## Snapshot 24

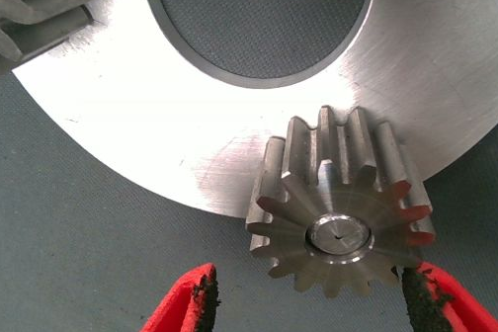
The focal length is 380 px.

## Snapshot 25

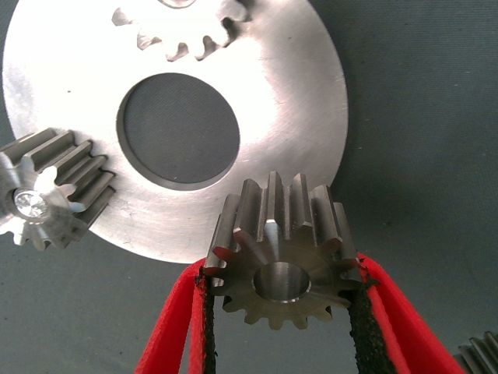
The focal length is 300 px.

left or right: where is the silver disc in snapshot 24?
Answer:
right
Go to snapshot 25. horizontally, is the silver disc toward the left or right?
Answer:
left
